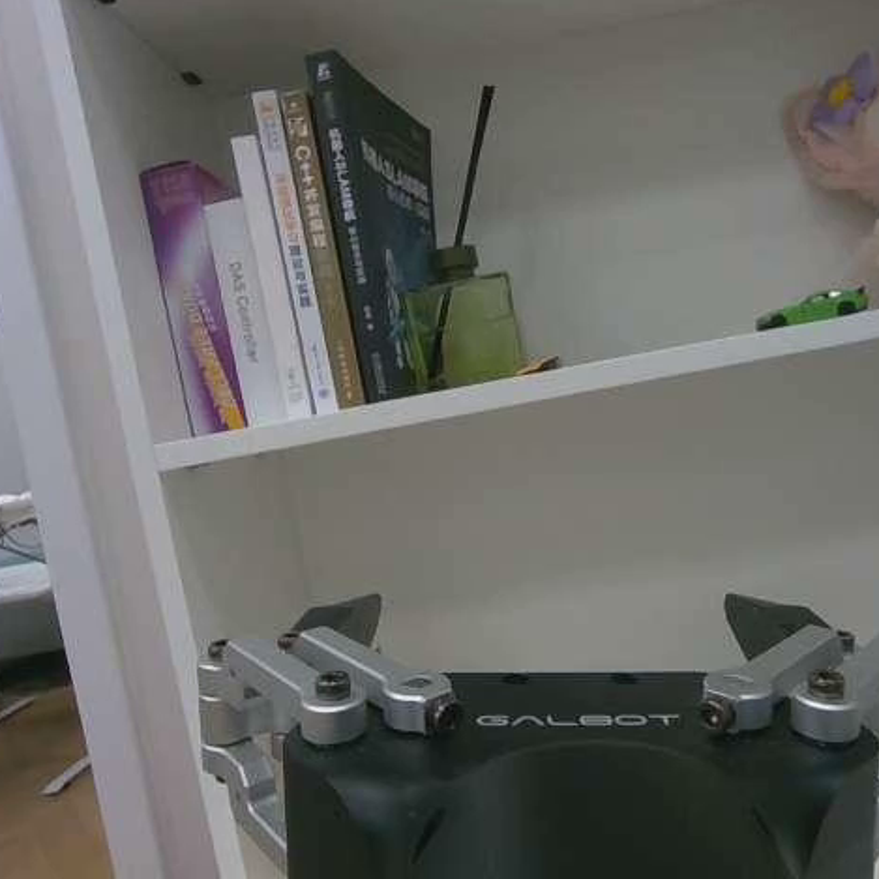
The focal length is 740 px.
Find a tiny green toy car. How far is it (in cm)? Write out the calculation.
Location: (836, 302)
Endpoints: (760, 318), (866, 296)
Size in pixels = sqrt((866 - 760)**2 + (318 - 296)**2) = 108 px
True size ~ 7.8 cm
Depth = focal length * true size / size in pixels = 740 * 7.8 / 108 = 53.4 cm
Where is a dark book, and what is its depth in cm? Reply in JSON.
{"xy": [373, 147], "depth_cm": 57.9}
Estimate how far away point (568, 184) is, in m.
0.714
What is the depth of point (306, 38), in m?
0.630
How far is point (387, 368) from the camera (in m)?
0.542
